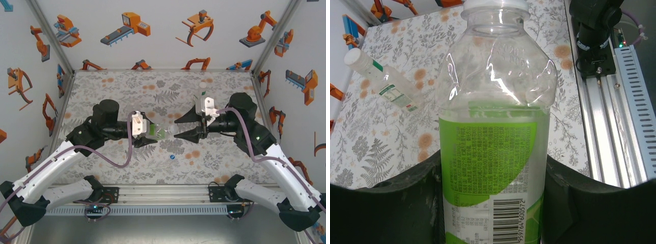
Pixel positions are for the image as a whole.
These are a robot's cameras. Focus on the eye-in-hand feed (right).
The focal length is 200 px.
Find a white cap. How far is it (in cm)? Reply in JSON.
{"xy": [354, 57], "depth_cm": 37.1}
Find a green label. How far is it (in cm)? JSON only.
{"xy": [493, 153], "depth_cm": 7.9}
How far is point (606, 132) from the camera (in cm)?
39.9
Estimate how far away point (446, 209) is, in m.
0.093
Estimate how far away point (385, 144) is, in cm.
53.3
